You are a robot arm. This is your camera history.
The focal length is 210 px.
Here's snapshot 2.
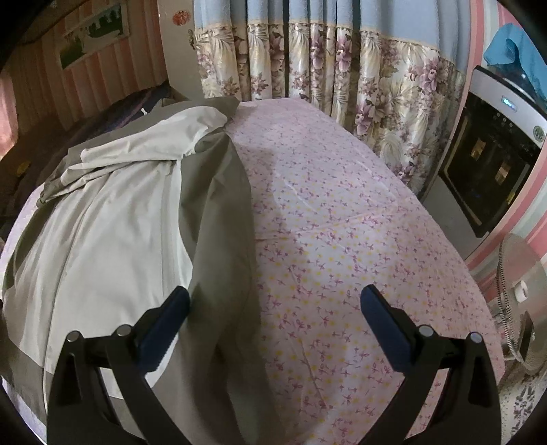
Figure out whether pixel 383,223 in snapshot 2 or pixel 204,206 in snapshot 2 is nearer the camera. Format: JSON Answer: {"estimate": "pixel 204,206 in snapshot 2"}
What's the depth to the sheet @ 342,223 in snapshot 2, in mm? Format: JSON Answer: {"estimate_mm": 209}
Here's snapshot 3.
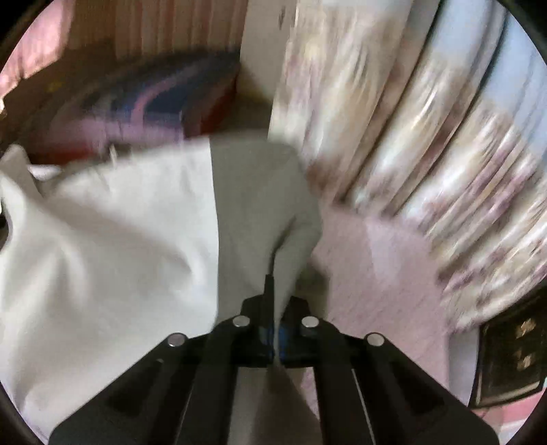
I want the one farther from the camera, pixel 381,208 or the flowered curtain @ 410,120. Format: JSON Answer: {"estimate": "pixel 381,208"}
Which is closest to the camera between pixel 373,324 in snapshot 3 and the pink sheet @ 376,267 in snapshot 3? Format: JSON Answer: {"estimate": "pixel 373,324 in snapshot 3"}
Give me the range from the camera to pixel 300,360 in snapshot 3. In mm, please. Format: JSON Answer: {"estimate_mm": 66}
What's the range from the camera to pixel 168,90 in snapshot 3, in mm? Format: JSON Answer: {"estimate_mm": 880}
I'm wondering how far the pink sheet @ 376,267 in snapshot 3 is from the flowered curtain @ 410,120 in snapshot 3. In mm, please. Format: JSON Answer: {"estimate_mm": 174}
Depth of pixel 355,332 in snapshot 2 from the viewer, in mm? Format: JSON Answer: {"estimate_mm": 139}
